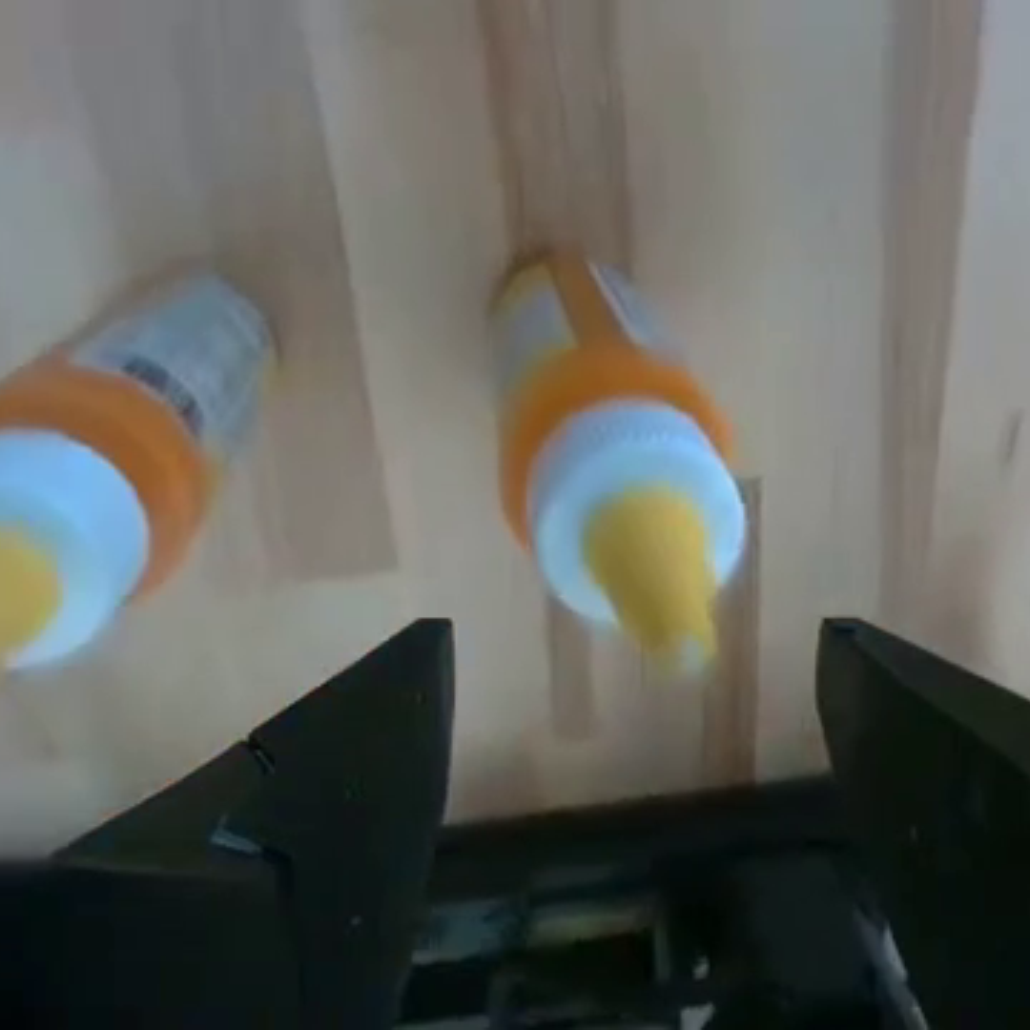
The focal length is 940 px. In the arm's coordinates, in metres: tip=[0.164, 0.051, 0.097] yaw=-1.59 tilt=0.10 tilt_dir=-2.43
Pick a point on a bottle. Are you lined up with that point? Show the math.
Bottle: at (47, 519)
Going straight down, the gripper lands at: (585, 391)
Offset right in the picture: about -0.071 m
Offset up in the picture: about 0.016 m (as if seen from straight overhead; perspective puts the point's pixel below the landing spot)
Picture right, in the arm's axes = (cos(yaw), sin(yaw)) = (cos(-1.59), sin(-1.59)) = (-0.019, -1.000)
Picture up, in the arm's axes = (-sin(yaw), cos(yaw)) = (1.000, -0.019)
Move = offset right * picture right + offset up * picture up = -0.071 * (-0.019, -1.000) + 0.016 * (1.000, -0.019) = (0.017, 0.071) m
New position = tip + move = (0.164, 0.051) + (0.017, 0.071) = (0.181, 0.122) m
Distance to move = sqrt(0.017^2 + 0.071^2) = 0.073 m
Lined up (within 0.02 m)? 0.073 >= 0.02, so no
